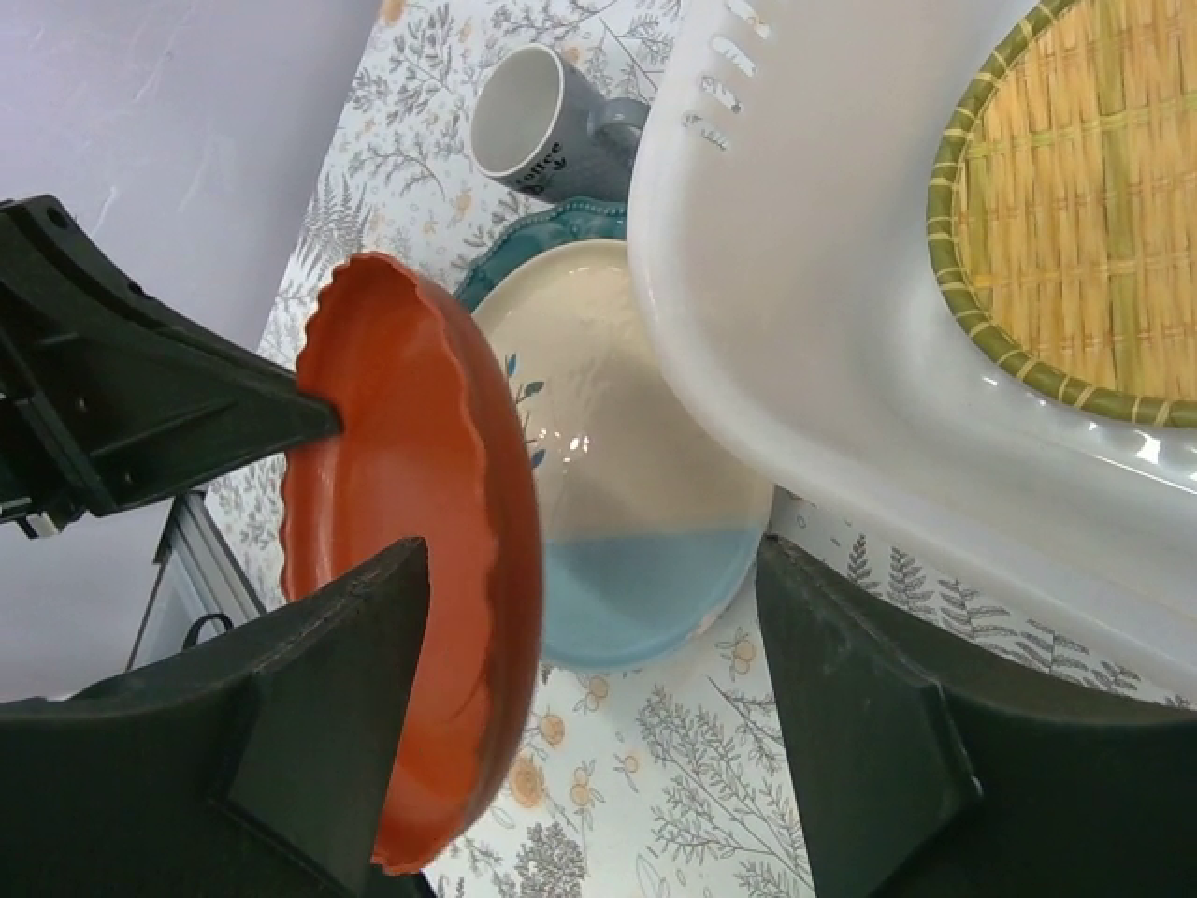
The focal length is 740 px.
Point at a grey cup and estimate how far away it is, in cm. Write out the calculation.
Location: (535, 113)
Edges: (534, 196), (579, 71)
Size in the image = sqrt((579 - 534)^2 + (196 - 71)^2) = 133 px
Real size ≈ 6.3 cm
Depth = focal length * real size / size in the image = 740 * 6.3 / 133 = 35.1 cm
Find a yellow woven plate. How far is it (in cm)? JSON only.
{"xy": [1104, 208], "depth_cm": 26.0}
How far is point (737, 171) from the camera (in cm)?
23.4
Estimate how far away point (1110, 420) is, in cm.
26.1
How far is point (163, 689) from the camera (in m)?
0.072
